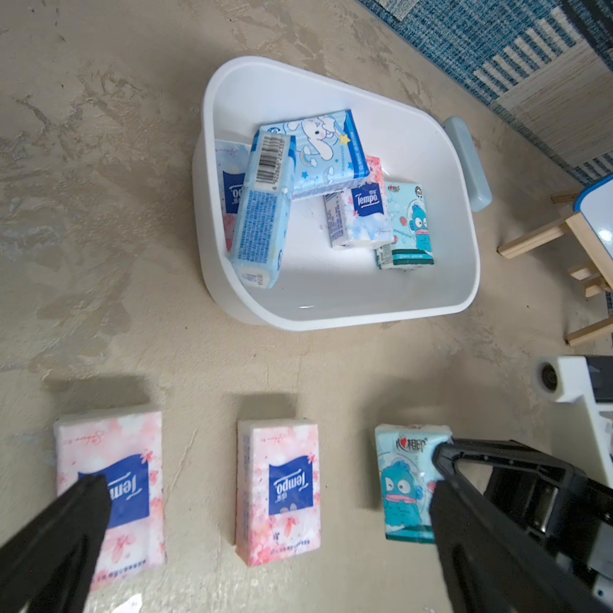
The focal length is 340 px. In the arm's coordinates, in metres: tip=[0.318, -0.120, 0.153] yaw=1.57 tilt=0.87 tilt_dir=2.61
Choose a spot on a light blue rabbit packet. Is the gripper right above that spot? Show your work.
Light blue rabbit packet: at (321, 151)
Where the gripper would land: (160, 437)
Gap right in the picture ≈ 0.093 m
Gap up in the picture ≈ 0.188 m
Picture right, in the arm's axes = (cos(yaw), sin(yaw)) = (cos(1.57), sin(1.57)) = (0.001, 1.000)
Picture up, in the arm's axes = (-sin(yaw), cos(yaw)) = (-1.000, 0.001)
Move = gap right * picture right + gap up * picture up = 0.093 * (0.001, 1.000) + 0.188 * (-1.000, 0.001) = (-0.188, 0.093) m
Goal = tip + move = (0.318, -0.120) + (-0.188, 0.093) = (0.130, -0.027) m
Length of the move = sqrt((-0.188)^2 + 0.093^2) = 0.210 m
Lined up (within 0.02 m)? 0.210 >= 0.02, so no
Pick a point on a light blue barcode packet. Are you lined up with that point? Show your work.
Light blue barcode packet: at (260, 213)
Where the gripper would land: (160, 437)
Gap right in the picture ≈ 0.025 m
Gap up in the picture ≈ 0.110 m
Picture right, in the arm's axes = (cos(yaw), sin(yaw)) = (cos(1.57), sin(1.57)) = (0.001, 1.000)
Picture up, in the arm's axes = (-sin(yaw), cos(yaw)) = (-1.000, 0.001)
Move = gap right * picture right + gap up * picture up = 0.025 * (0.001, 1.000) + 0.110 * (-1.000, 0.001) = (-0.110, 0.025) m
Goal = tip + move = (0.318, -0.120) + (-0.110, 0.025) = (0.208, -0.095) m
Length of the move = sqrt((-0.110)^2 + 0.025^2) = 0.113 m
Lined up (within 0.02 m)? 0.113 >= 0.02, so no
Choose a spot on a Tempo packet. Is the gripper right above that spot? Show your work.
Tempo packet: at (362, 213)
Where the gripper would land: (160, 437)
Gap right in the picture ≈ 0.143 m
Gap up in the picture ≈ 0.158 m
Picture right, in the arm's axes = (cos(yaw), sin(yaw)) = (cos(1.57), sin(1.57)) = (0.001, 1.000)
Picture up, in the arm's axes = (-sin(yaw), cos(yaw)) = (-1.000, 0.001)
Move = gap right * picture right + gap up * picture up = 0.143 * (0.001, 1.000) + 0.158 * (-1.000, 0.001) = (-0.158, 0.143) m
Goal = tip + move = (0.318, -0.120) + (-0.158, 0.143) = (0.160, 0.023) m
Length of the move = sqrt((-0.158)^2 + 0.143^2) = 0.213 m
Lined up (within 0.02 m)? 0.213 >= 0.02, so no
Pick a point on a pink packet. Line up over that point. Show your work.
Pink packet: at (232, 180)
Where the gripper would land: (160, 437)
Gap right in the picture ≈ 0.026 m
Gap up in the picture ≈ 0.151 m
Picture right, in the arm's axes = (cos(yaw), sin(yaw)) = (cos(1.57), sin(1.57)) = (0.001, 1.000)
Picture up, in the arm's axes = (-sin(yaw), cos(yaw)) = (-1.000, 0.001)
Move = gap right * picture right + gap up * picture up = 0.026 * (0.001, 1.000) + 0.151 * (-1.000, 0.001) = (-0.151, 0.026) m
Goal = tip + move = (0.318, -0.120) + (-0.151, 0.026) = (0.167, -0.094) m
Length of the move = sqrt((-0.151)^2 + 0.026^2) = 0.153 m
Lined up to begin with (within 0.02 m)? 0.153 >= 0.02, so no
